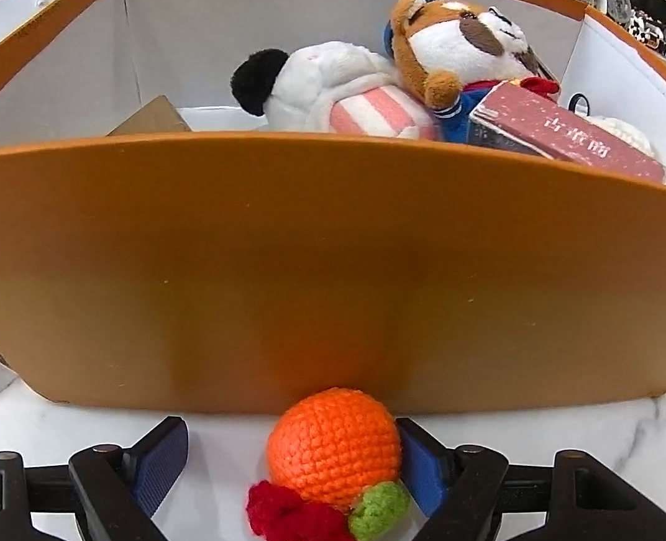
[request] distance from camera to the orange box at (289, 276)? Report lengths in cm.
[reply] 10
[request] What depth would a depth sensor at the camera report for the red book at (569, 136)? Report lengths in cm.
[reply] 11
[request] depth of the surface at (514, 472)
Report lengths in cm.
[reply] 9
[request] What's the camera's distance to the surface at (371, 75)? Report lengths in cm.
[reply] 20
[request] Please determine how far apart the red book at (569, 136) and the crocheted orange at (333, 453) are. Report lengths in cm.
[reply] 11
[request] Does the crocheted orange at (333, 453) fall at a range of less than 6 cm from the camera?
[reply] No
